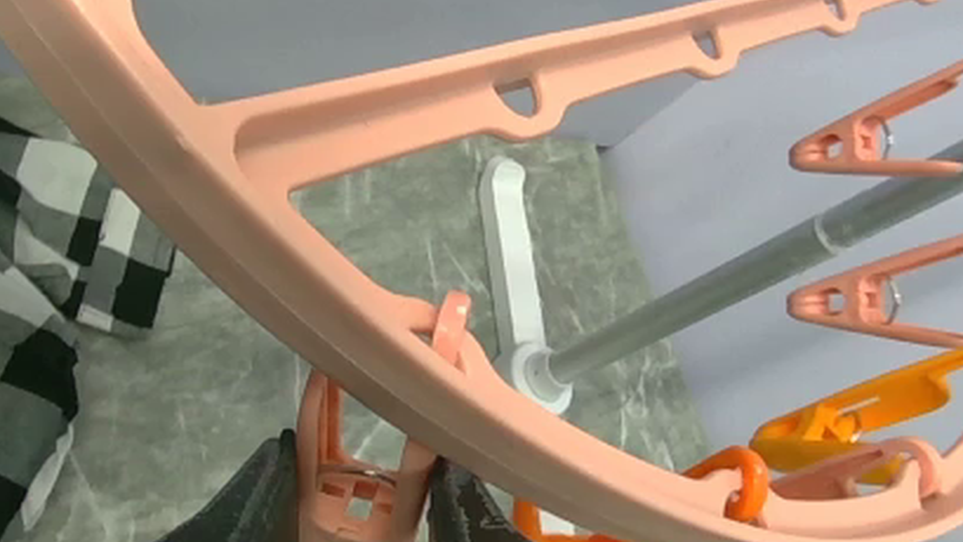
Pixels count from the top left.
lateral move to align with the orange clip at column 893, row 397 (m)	0.11 to the right
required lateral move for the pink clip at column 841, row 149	right
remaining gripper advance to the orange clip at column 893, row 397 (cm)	4
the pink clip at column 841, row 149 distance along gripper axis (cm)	15
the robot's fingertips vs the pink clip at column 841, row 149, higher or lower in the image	lower
